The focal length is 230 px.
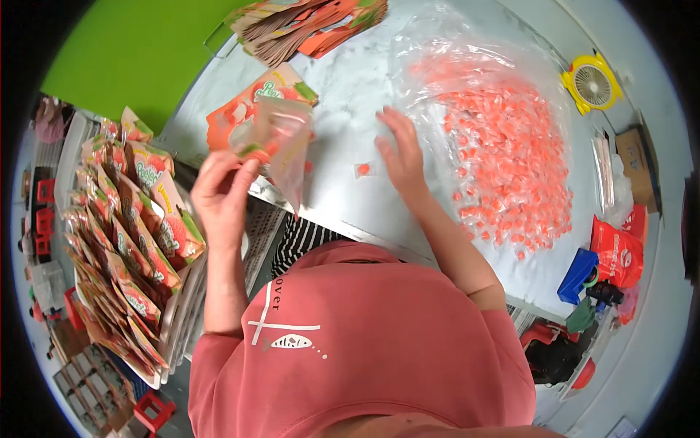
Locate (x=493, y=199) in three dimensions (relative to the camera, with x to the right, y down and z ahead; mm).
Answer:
(325, -68, 457)

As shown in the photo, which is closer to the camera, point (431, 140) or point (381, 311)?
point (381, 311)

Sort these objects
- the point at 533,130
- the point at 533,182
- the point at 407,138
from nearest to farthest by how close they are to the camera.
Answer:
the point at 407,138
the point at 533,130
the point at 533,182

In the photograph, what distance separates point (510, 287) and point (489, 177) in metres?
0.330

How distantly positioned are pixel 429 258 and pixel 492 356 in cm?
33.3

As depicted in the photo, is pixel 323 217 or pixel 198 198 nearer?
pixel 198 198

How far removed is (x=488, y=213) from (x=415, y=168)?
0.253 metres

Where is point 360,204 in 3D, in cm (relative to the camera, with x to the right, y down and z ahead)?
(0.8, -4.9, 46.1)

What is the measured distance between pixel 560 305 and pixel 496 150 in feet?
2.127

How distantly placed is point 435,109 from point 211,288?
575mm

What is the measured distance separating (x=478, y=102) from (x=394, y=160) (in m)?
0.285

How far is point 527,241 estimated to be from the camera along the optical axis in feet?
1.605

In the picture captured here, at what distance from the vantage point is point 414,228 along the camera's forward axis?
47.6 cm

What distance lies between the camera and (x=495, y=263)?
0.506 m

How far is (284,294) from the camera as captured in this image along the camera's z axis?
0.261 meters

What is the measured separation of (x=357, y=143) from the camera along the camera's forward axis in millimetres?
450

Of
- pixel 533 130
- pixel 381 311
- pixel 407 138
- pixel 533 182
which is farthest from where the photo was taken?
pixel 533 182

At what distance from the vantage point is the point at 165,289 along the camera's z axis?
30.7 cm

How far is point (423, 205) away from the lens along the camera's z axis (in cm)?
34.2

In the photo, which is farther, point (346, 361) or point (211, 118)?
point (211, 118)

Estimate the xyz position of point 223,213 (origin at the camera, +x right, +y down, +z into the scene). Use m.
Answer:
(-0.151, -0.017, 0.223)

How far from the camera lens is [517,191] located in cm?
41.7

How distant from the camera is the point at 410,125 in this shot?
335mm
